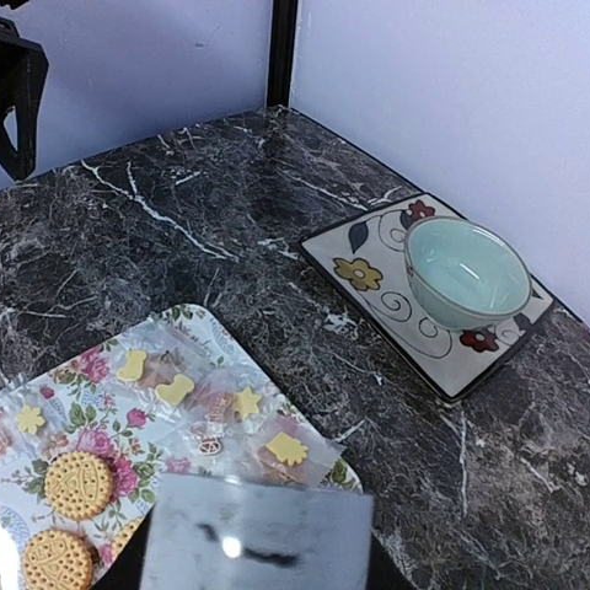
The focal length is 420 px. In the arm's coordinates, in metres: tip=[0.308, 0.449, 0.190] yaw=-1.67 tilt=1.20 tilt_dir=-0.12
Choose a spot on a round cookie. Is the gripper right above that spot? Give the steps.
Round cookie: pixel (79, 479)
Where the gripper would land: (234, 574)
Gap right in the picture: about -0.104 m
Gap up in the picture: about 0.051 m
Picture right, in the arm's axes = (cos(yaw), sin(yaw)) = (cos(-1.67), sin(-1.67)) = (-0.099, -0.995)
Picture up, in the arm's axes = (-sin(yaw), cos(yaw)) = (0.995, -0.099)
Move = gap right * picture right + gap up * picture up = -0.104 * (-0.099, -0.995) + 0.051 * (0.995, -0.099) = (0.061, 0.098) m
New position = tip + move = (0.308, 0.449) + (0.061, 0.098) = (0.369, 0.547) m
Length of the move = sqrt(0.061^2 + 0.098^2) = 0.115 m
Lined up (within 0.02 m)? 0.115 >= 0.02, so no
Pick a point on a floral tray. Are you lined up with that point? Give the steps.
Floral tray: pixel (108, 427)
Where the gripper would land: (234, 574)
Gap right in the picture: about -0.093 m
Gap up in the picture: about 0.097 m
Picture right, in the arm's axes = (cos(yaw), sin(yaw)) = (cos(-1.67), sin(-1.67)) = (-0.099, -0.995)
Picture up, in the arm's axes = (-sin(yaw), cos(yaw)) = (0.995, -0.099)
Move = gap right * picture right + gap up * picture up = -0.093 * (-0.099, -0.995) + 0.097 * (0.995, -0.099) = (0.106, 0.083) m
New position = tip + move = (0.308, 0.449) + (0.106, 0.083) = (0.414, 0.532) m
Length of the move = sqrt(0.106^2 + 0.083^2) = 0.135 m
Lined up (within 0.02 m)? 0.135 >= 0.02, so no
